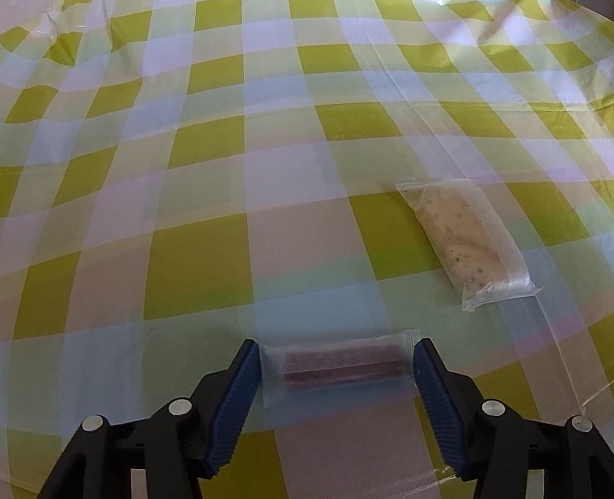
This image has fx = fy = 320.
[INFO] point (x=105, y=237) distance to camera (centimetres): 16.7
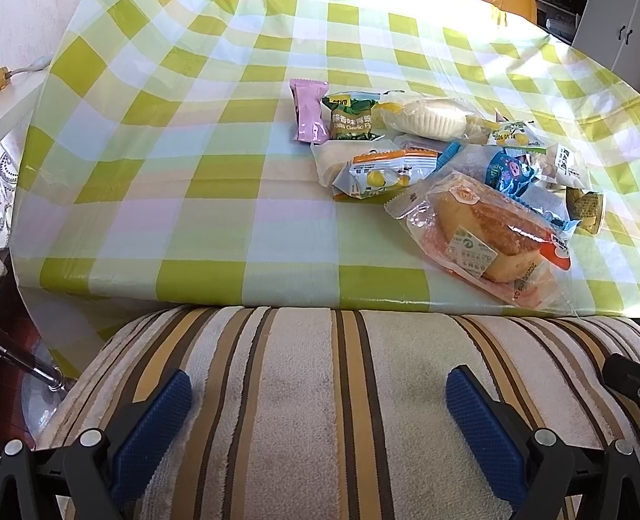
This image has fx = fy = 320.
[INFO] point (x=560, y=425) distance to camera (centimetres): 8.7
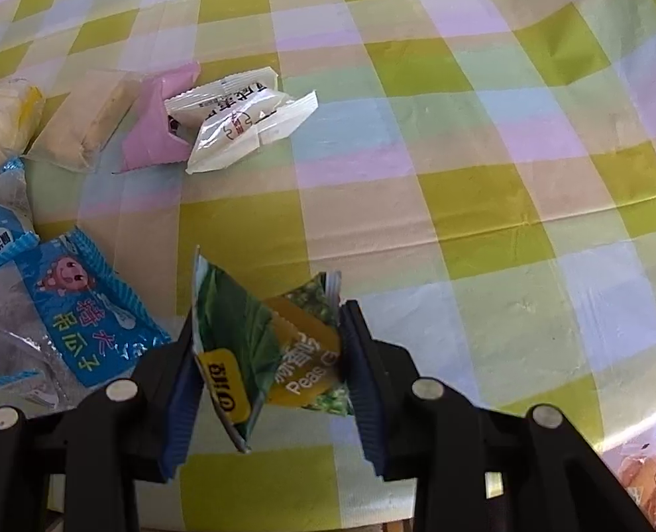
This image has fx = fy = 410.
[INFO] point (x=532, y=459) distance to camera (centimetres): 6.6
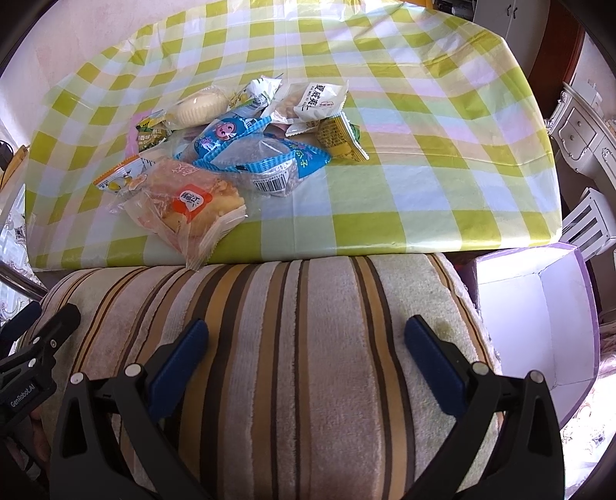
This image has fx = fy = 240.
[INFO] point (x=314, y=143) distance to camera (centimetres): 19.9
